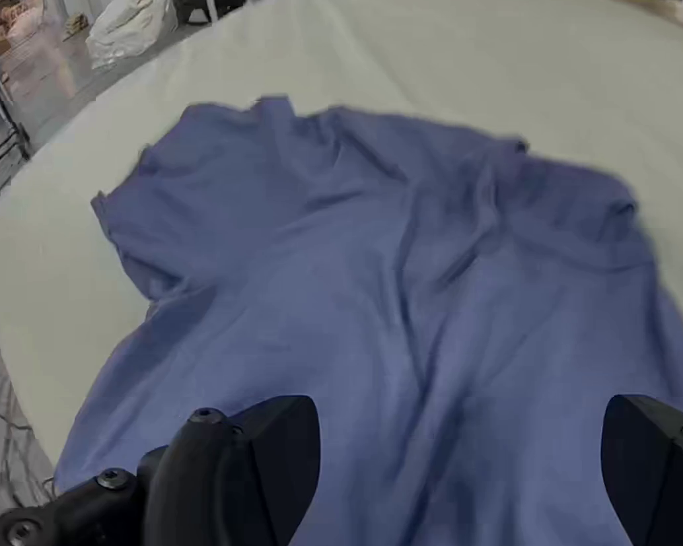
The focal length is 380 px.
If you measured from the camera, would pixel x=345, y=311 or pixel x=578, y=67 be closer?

Pixel x=345, y=311.

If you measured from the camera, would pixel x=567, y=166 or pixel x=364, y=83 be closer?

Pixel x=567, y=166.

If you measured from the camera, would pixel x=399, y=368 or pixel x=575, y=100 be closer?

Pixel x=399, y=368.

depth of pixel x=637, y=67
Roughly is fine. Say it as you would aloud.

Twelve inches.

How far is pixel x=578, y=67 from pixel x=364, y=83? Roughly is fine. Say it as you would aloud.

Ten inches.

